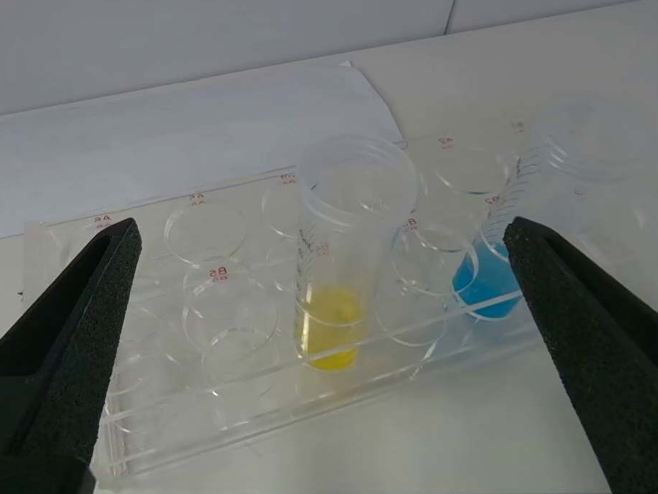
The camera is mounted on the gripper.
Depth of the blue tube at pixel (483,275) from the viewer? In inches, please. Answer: Depth: 7.1 inches.
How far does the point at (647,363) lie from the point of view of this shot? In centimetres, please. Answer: The point at (647,363) sits about 7.8 centimetres away.
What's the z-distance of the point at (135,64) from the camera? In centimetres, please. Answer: Maybe 31.5 centimetres.
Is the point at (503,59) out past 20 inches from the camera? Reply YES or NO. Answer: NO
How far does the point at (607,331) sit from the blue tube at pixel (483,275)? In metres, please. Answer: About 0.095 metres.
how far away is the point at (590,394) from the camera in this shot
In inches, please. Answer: 3.6 inches from the camera.
